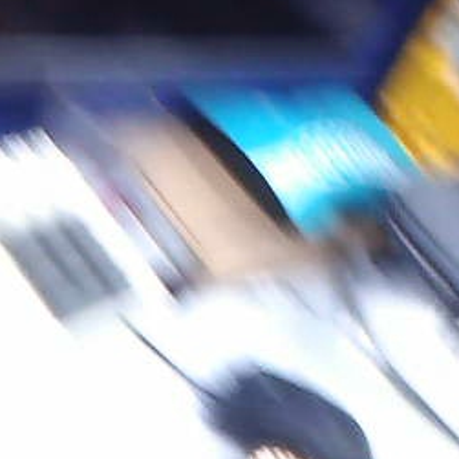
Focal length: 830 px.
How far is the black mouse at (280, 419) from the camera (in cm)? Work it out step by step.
Real span ≈ 10.2 cm
Endpoints: (213, 393), (369, 454)
Apparent span = √((369 − 213)² + (454 − 393)²) = 168 px
Depth = focal length × real span / apparent span = 830 × 10.2 / 168 = 50.4 cm
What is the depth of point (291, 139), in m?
0.655
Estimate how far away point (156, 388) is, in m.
0.507
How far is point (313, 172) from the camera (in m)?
0.631
